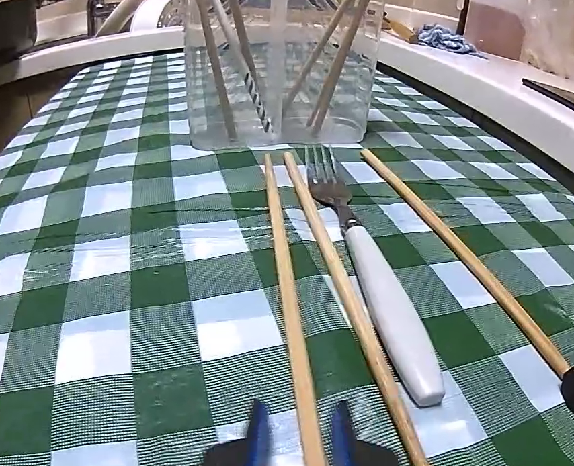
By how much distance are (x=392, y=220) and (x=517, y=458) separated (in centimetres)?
14.6

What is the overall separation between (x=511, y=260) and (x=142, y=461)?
0.664 feet

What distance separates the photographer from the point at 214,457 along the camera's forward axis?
86 mm

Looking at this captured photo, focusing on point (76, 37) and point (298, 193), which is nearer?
point (298, 193)

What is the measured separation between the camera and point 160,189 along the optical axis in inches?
9.70

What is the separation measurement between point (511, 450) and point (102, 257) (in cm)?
19.5

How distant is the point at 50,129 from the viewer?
14.53 inches

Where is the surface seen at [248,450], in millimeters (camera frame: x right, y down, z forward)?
(-10, 52, 90)

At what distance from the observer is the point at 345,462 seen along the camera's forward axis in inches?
3.40

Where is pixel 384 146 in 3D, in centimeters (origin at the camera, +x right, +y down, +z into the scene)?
(7.7, -7.2, 32.3)

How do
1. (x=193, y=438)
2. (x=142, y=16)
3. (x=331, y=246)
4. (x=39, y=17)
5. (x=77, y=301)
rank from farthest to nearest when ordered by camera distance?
(x=39, y=17)
(x=142, y=16)
(x=331, y=246)
(x=77, y=301)
(x=193, y=438)

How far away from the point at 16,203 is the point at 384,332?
0.24 metres

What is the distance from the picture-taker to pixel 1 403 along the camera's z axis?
0.12 meters

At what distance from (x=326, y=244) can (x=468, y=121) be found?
32.3 centimetres

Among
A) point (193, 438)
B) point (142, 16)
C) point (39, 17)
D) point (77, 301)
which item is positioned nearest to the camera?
point (193, 438)

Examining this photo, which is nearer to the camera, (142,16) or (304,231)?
(304,231)

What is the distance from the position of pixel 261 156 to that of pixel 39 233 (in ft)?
0.51

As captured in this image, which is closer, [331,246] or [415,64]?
[331,246]

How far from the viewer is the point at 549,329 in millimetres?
160

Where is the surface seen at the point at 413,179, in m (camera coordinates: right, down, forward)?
(0.085, -0.039, 0.274)

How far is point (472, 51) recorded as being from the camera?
0.63 meters

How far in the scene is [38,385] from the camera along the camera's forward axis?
12.6 centimetres

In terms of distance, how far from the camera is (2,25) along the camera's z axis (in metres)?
0.52
